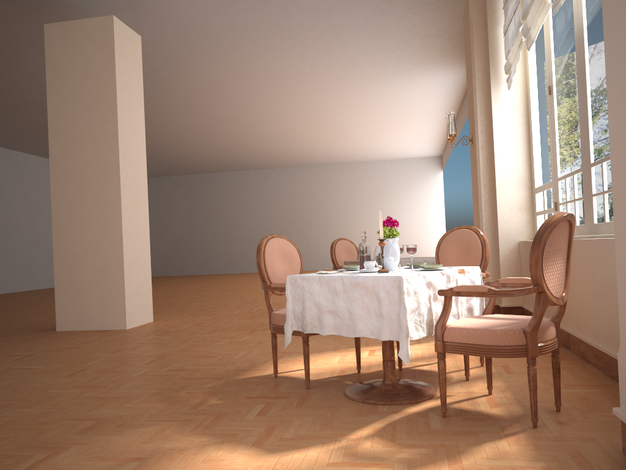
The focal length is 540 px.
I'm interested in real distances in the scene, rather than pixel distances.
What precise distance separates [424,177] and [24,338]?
16.2 metres

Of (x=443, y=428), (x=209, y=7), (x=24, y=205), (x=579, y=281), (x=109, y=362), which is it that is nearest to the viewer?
(x=443, y=428)

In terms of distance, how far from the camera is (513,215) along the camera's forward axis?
552 centimetres

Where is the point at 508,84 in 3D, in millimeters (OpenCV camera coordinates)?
(1942, -1559, 5373)

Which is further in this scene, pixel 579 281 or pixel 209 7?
pixel 209 7

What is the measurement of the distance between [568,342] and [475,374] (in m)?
1.06

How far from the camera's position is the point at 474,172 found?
600 centimetres

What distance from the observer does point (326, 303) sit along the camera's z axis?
282cm

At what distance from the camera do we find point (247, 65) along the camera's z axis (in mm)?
9280

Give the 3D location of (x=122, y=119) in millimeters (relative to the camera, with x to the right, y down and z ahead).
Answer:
(-2225, -1424, 6334)

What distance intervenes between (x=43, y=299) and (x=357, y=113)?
8.23 meters

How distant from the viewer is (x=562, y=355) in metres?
3.75

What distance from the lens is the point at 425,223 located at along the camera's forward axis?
20.0m

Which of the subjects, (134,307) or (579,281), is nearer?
(579,281)

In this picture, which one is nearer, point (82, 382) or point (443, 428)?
point (443, 428)

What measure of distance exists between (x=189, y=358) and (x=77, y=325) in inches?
106

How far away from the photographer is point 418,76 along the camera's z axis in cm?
1034

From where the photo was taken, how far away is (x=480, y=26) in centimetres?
576

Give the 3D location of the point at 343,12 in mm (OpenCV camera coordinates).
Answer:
(419, -3105, 7357)

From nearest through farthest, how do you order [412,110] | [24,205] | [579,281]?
[579,281], [412,110], [24,205]

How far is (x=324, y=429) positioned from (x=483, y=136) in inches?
166

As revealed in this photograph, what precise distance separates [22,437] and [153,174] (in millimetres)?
19550

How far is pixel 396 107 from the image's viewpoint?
41.2 ft
